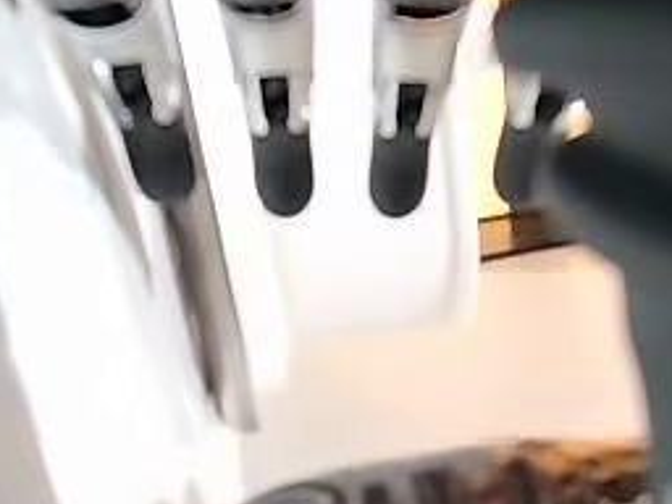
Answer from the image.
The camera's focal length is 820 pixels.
Q: distance camera the point at [56, 200]
a) 0.26 meters
b) 0.17 meters
c) 0.11 meters
A: c)
Q: Work out which of the point at [11, 368] and the point at [108, 486] is closer to the camera.
a) the point at [108, 486]
b) the point at [11, 368]
A: b)
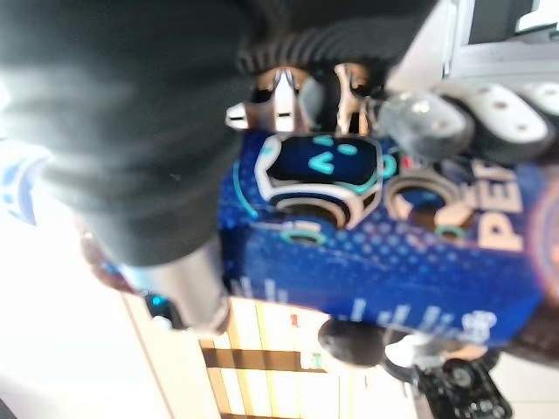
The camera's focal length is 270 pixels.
Q: distance camera the point at [508, 331]
a) 0.04 meters
b) 0.08 meters
c) 0.02 meters
d) 0.16 meters
A: b)
Q: Work out which of the point at [106, 243] and the point at [431, 312] is closer to the camera.
a) the point at [431, 312]
b) the point at [106, 243]
A: b)
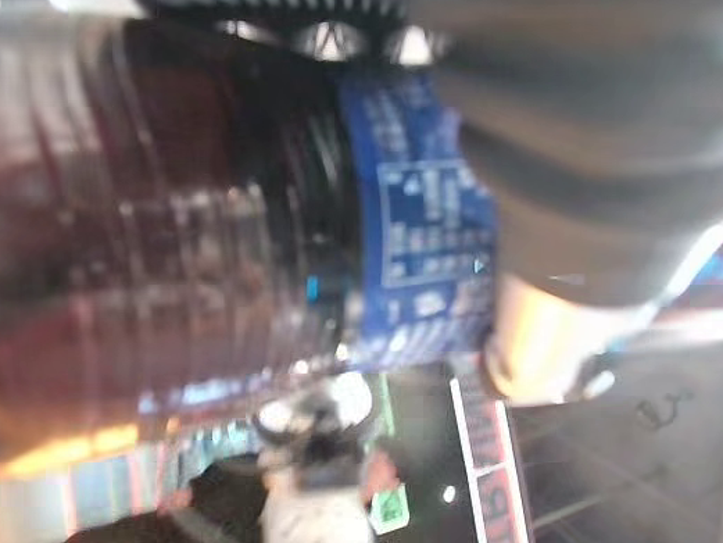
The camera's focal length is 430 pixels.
Q: distance camera the point at [322, 483]
a) 0.22 meters
b) 0.12 meters
c) 0.43 meters
A: a)
Q: Work out which of the point at [308, 350] and the point at [701, 31] is closer to the camera.
a) the point at [308, 350]
b) the point at [701, 31]
A: b)
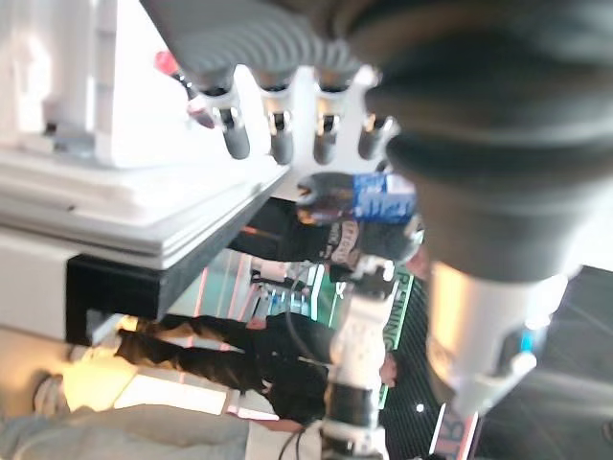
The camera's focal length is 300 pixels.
Q: distance camera the point at [517, 288]
a) 0.25 meters
b) 0.04 meters
c) 0.14 meters
d) 0.08 meters
A: d)
Q: Work out which of the point at [467, 238] and the point at [585, 137] is closer to the camera.
a) the point at [467, 238]
b) the point at [585, 137]
A: b)
